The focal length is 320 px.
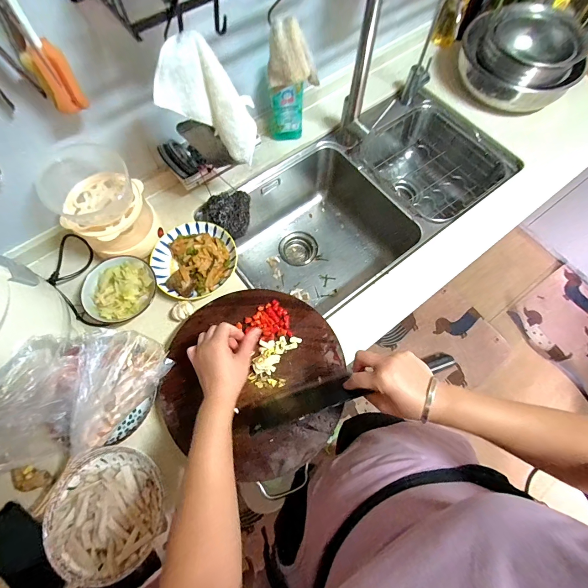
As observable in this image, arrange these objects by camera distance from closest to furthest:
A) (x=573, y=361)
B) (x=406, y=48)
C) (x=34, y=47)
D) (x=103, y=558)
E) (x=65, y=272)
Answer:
(x=34, y=47) → (x=103, y=558) → (x=65, y=272) → (x=406, y=48) → (x=573, y=361)

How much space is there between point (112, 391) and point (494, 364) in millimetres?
1426

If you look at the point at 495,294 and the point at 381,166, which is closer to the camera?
the point at 381,166

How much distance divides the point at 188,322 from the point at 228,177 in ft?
1.240

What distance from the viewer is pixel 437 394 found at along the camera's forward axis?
400 millimetres

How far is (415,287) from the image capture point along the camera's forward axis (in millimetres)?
668

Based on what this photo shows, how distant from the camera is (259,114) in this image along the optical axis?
0.767 meters

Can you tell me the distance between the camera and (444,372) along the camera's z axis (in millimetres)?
1333

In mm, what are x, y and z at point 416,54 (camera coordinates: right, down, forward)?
(338, -660, 873)

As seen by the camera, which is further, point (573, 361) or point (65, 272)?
point (573, 361)

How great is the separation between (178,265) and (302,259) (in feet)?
1.335

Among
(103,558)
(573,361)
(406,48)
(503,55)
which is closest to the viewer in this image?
(103,558)

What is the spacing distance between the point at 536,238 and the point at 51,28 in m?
1.862

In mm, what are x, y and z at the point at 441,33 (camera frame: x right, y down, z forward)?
(429, -759, 922)

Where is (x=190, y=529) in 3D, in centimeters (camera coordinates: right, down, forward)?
(-11.1, 25.2, 34.0)

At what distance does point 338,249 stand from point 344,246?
0.020 m

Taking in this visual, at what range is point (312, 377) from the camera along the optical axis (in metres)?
0.556

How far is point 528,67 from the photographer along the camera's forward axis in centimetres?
76.1

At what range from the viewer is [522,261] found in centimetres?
151.2

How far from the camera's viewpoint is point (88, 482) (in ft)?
1.660

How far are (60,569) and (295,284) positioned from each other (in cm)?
69.0

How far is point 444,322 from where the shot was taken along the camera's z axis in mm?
1427
